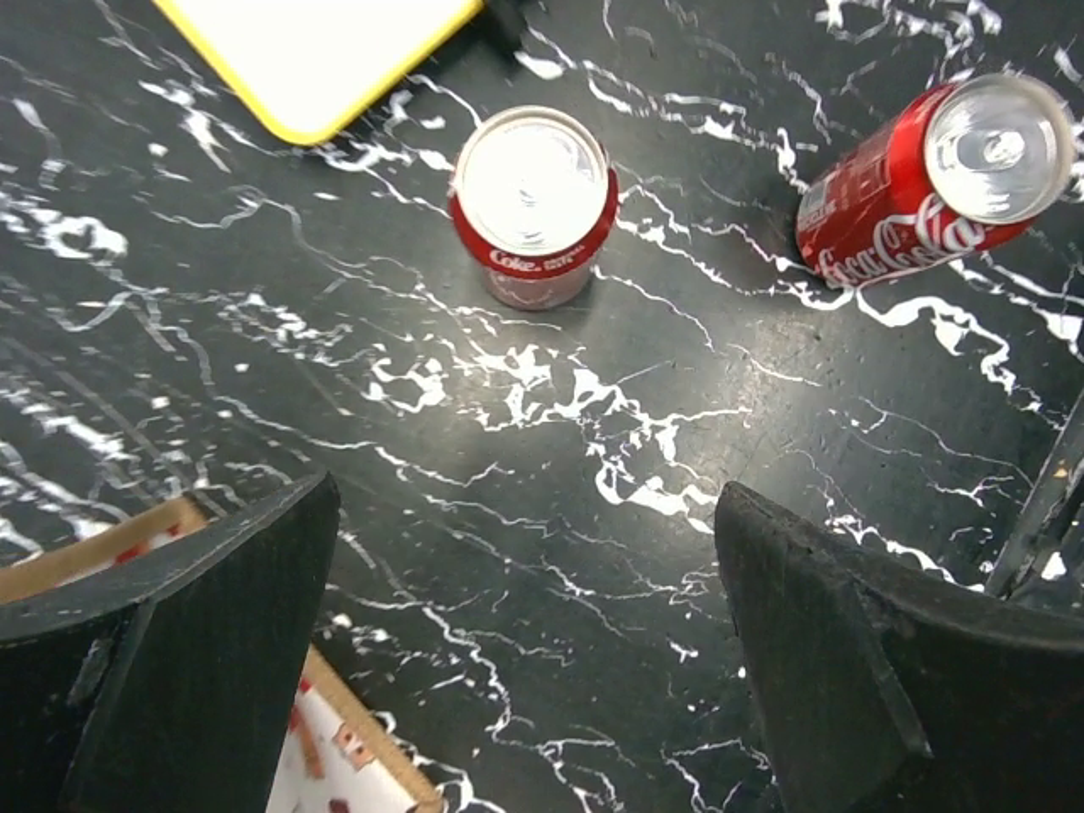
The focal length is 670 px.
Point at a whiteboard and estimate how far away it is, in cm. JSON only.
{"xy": [307, 63], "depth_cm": 31.0}
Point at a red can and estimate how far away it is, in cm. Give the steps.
Position in the image: (954, 176)
Opposite edges: (910, 106), (958, 256)
Size in the image = √((958 − 910)² + (256 − 106)²) = 157 px
Physical size ≈ 6.0 cm
Depth = focal length × physical size / size in the image = 670 × 6.0 / 157 = 25.6 cm
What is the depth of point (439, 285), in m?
0.354
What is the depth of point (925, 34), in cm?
35.0
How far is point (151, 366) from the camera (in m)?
0.356
